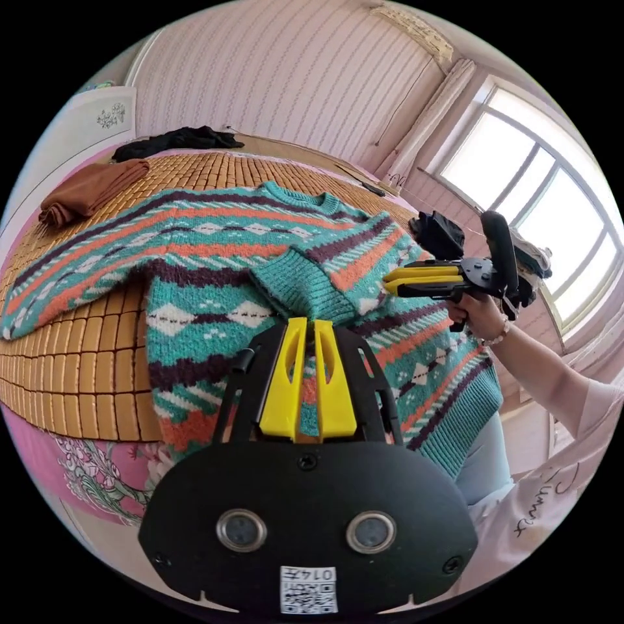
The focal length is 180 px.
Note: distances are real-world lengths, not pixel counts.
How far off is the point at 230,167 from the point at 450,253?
0.837 metres

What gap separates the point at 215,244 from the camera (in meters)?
0.196

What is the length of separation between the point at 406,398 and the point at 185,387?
22.7cm

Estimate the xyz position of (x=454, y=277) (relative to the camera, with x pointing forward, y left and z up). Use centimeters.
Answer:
(18.7, -17.4, 5.2)

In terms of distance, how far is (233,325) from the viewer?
0.156 m

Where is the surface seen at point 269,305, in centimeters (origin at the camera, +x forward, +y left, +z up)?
(18.6, 4.7, 1.4)

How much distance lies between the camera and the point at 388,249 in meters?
0.362

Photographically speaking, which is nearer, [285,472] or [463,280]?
[285,472]

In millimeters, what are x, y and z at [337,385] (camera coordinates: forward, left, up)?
(77, -10, -29)

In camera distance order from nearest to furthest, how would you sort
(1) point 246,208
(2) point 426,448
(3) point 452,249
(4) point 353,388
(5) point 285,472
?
(5) point 285,472
(4) point 353,388
(2) point 426,448
(1) point 246,208
(3) point 452,249

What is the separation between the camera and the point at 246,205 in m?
0.276

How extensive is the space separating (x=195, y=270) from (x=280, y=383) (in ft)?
0.523

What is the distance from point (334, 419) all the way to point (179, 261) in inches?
7.92

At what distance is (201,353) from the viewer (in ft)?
0.421

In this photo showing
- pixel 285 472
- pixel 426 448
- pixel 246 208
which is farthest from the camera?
pixel 246 208

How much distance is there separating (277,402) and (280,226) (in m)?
0.282

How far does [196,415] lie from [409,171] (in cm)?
255.7

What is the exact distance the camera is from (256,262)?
210 millimetres

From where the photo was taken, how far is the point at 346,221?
0.401m

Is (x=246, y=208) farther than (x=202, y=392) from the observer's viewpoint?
Yes

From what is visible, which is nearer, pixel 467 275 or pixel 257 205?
pixel 467 275

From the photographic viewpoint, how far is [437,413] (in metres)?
0.208

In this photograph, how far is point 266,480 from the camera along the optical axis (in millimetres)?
40
